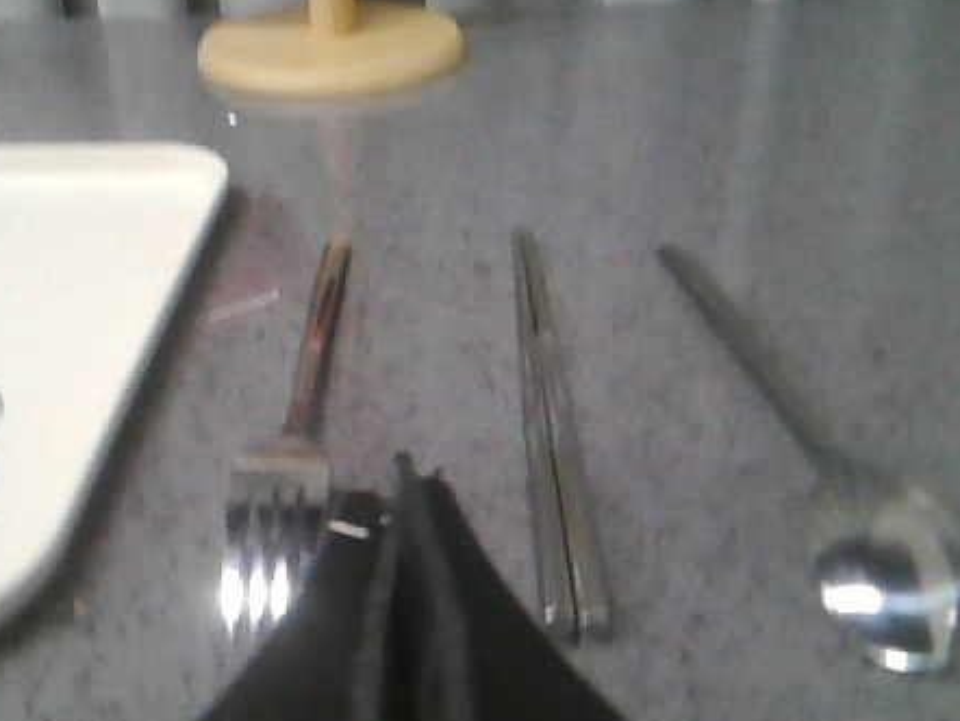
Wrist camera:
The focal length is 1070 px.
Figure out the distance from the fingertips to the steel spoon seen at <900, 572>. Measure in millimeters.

About 159 millimeters.

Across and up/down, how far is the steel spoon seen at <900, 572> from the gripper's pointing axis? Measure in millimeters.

Right by 107 millimeters, down by 69 millimeters.

